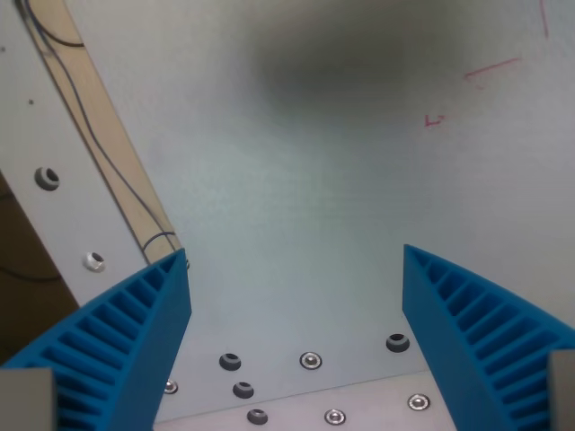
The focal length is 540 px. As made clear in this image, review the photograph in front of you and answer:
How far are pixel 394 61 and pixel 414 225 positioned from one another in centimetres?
12.9

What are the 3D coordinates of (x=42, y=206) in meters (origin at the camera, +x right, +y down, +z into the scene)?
(-0.202, -0.013, 0.445)

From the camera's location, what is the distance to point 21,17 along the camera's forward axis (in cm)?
37.4

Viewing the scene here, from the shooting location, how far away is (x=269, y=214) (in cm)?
43.2

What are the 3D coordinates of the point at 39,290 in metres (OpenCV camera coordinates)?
(-0.776, 0.213, 1.692)

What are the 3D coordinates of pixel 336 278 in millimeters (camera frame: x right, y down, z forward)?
(39, 48, 457)

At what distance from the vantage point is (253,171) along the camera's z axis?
0.415 meters

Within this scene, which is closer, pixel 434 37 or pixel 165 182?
pixel 434 37

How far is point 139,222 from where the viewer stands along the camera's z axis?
447mm

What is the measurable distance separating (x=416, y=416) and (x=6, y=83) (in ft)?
1.485

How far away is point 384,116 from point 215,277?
0.198m

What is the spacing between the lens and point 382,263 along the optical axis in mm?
445

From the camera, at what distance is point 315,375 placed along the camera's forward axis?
1.680 feet

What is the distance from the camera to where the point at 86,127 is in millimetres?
410

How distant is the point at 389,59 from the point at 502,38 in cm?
7.2

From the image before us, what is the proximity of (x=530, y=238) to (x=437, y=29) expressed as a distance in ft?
0.582

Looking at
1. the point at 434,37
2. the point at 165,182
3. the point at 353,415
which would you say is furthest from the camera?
the point at 353,415

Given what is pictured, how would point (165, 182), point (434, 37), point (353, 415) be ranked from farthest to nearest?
point (353, 415) > point (165, 182) > point (434, 37)

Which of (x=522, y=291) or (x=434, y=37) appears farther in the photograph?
(x=522, y=291)

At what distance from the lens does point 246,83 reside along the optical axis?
1.257 ft

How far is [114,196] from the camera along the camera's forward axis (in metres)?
0.437

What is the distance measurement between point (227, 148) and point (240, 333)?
0.592 feet
